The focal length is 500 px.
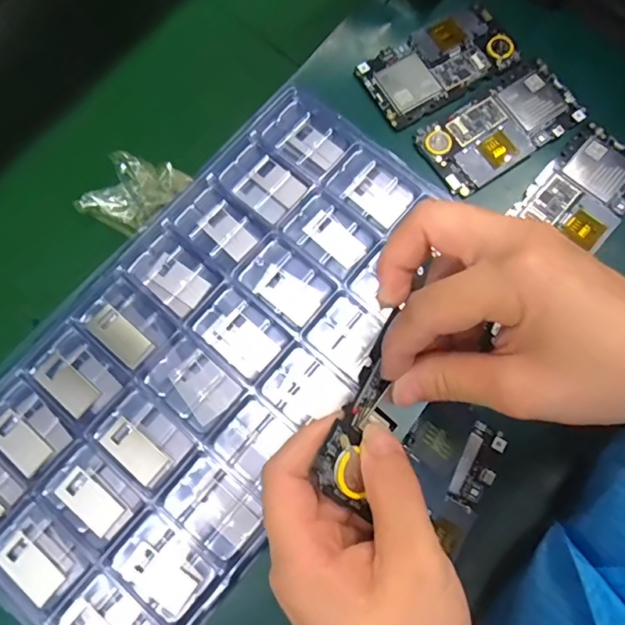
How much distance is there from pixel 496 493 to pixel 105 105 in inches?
24.56

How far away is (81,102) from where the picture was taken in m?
0.65

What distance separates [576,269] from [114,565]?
1.030 ft

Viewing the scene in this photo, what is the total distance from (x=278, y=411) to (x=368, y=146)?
0.659ft

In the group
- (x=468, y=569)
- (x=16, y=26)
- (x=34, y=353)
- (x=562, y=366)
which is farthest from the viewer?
(x=16, y=26)

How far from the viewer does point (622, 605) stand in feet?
0.68

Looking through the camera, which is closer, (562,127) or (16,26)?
(562,127)

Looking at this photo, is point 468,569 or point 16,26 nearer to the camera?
point 468,569

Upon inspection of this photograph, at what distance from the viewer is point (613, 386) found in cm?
16.9

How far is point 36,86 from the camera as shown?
639 mm

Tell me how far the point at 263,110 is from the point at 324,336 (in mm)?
182

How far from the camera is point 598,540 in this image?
0.24 metres

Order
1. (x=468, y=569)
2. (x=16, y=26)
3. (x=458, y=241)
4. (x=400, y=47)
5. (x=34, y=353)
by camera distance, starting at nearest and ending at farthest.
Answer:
(x=458, y=241), (x=468, y=569), (x=34, y=353), (x=400, y=47), (x=16, y=26)

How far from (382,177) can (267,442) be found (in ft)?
0.69

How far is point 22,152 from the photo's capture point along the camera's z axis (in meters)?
0.64

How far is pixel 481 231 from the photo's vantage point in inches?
7.41

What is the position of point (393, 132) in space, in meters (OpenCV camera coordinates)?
(0.064, -0.143, 0.394)

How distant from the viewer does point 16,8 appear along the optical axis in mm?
591

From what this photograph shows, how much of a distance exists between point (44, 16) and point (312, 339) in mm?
560

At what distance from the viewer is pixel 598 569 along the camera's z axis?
22.8 cm

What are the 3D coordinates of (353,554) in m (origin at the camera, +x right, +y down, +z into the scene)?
(0.015, 0.091, 0.191)

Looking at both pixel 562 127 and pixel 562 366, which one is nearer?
pixel 562 366

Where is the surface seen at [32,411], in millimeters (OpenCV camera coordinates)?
(-190, 67, 349)
